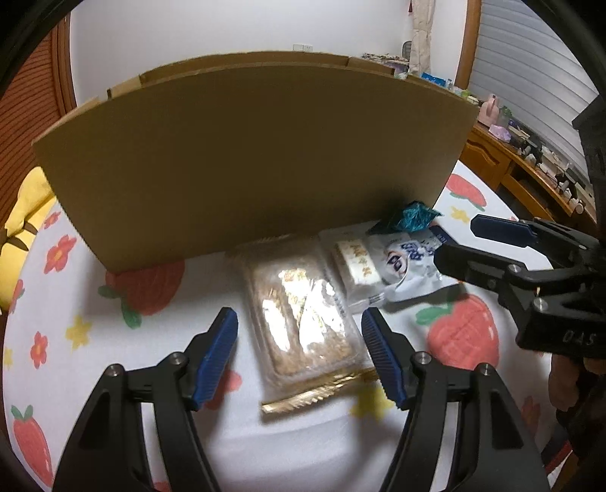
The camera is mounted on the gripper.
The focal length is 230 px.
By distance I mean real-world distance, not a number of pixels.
| d(the spot at pixel (235, 279), the spot at pixel (447, 322)) | 152 mm. |
| the spot at pixel (271, 124) distance from the spot at pixel (325, 151) | 37 mm. |
| shallower of the spot at pixel (239, 243) and the spot at pixel (246, 152) | The spot at pixel (246, 152). |
| estimated depth of the spot at pixel (271, 124) | 99 mm. |
| estimated depth of the spot at pixel (447, 322) | 137 mm. |
